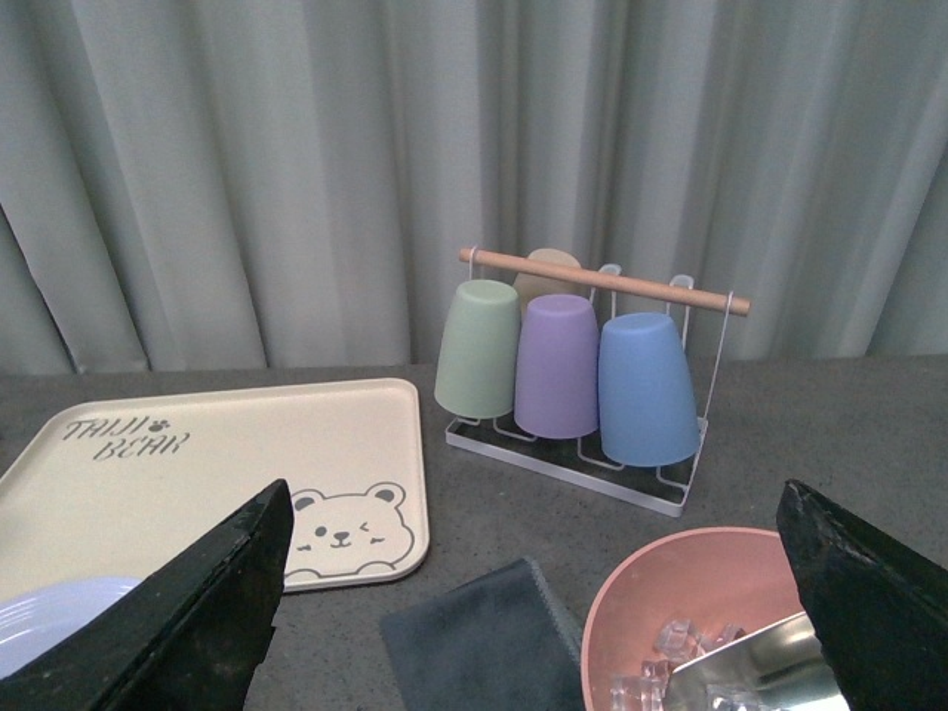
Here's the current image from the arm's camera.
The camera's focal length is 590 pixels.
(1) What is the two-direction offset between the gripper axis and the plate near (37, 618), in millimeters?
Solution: Go 296 mm left and 269 mm down.
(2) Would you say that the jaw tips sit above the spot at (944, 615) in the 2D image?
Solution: Yes.
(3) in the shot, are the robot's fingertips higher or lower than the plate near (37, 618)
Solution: The robot's fingertips are higher in the shot.
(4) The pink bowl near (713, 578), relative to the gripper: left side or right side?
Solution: Right, judging by the image.
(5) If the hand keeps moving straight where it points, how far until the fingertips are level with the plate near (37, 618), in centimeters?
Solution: 17.2 cm in the pointing direction.
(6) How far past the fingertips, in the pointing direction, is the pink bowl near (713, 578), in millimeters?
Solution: 175 mm more.
